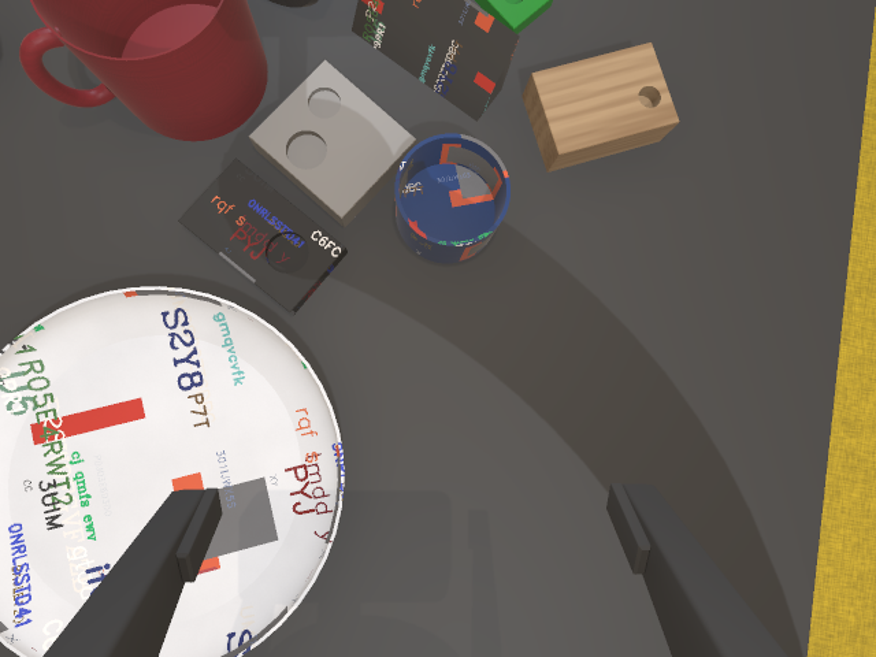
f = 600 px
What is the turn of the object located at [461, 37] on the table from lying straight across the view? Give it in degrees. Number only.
36
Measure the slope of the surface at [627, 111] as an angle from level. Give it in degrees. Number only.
0
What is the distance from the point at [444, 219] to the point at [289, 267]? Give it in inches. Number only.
4.0
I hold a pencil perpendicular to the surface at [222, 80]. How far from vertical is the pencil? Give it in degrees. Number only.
89
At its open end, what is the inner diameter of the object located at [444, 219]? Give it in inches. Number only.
2.4
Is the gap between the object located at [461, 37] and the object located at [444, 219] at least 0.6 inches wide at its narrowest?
Yep
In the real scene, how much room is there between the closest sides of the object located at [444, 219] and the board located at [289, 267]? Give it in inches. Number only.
1.4
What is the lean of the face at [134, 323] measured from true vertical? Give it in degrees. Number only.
68
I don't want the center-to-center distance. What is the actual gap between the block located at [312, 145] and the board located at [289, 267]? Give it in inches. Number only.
0.4
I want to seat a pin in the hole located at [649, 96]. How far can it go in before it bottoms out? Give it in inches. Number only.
0.5
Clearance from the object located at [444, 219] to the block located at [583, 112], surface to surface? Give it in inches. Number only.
1.6
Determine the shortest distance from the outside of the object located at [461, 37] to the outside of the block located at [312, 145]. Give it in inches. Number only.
1.4
